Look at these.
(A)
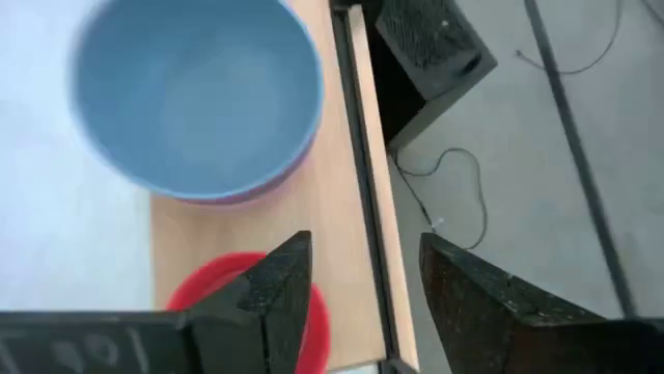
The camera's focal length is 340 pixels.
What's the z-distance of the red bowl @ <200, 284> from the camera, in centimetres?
roughly 24.8 cm

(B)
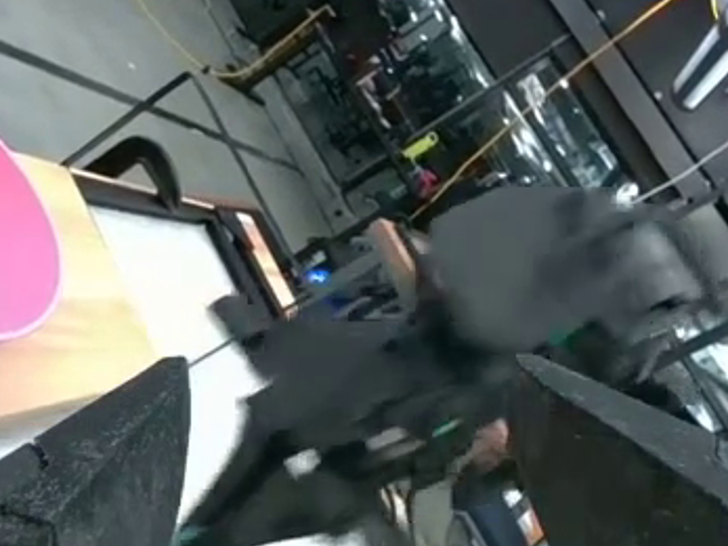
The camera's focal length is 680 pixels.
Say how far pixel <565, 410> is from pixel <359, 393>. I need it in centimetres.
roughly 17.1 cm

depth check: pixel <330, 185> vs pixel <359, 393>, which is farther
pixel <330, 185>

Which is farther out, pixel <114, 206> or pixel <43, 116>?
pixel <43, 116>

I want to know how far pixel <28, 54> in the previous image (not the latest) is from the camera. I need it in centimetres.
roughly 36.4 cm

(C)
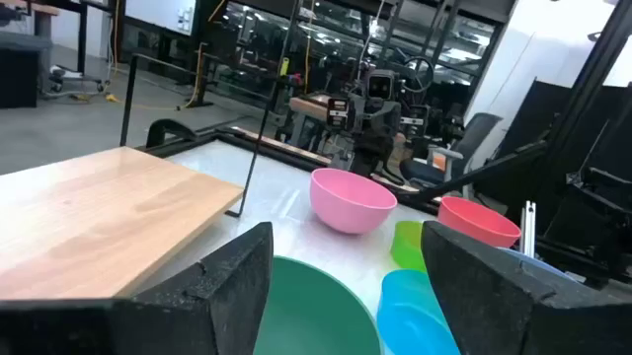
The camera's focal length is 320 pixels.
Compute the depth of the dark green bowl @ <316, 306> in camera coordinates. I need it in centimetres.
roughly 29.0 cm

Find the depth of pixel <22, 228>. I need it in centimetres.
roughly 25.6 cm

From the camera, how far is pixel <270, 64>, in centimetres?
roughly 361.8 cm

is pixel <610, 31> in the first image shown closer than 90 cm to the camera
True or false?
false

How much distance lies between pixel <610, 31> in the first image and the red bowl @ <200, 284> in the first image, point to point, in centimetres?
roughly 256.6 cm

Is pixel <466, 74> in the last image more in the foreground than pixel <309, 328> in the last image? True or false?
false

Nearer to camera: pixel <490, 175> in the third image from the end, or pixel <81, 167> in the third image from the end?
pixel <81, 167> in the third image from the end

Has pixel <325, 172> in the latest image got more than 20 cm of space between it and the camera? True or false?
true

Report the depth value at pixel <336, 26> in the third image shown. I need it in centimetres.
roughly 376.0 cm

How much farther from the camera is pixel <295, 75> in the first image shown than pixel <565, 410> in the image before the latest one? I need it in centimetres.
15.4 cm

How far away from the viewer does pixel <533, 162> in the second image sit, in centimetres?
roughly 396.7 cm

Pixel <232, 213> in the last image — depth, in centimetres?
roughly 46.6 cm

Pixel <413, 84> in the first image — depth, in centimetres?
roughly 78.0 cm

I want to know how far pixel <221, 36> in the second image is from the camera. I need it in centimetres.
roughly 416.7 cm

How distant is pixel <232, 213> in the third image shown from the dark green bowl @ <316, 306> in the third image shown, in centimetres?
roughly 22.5 cm

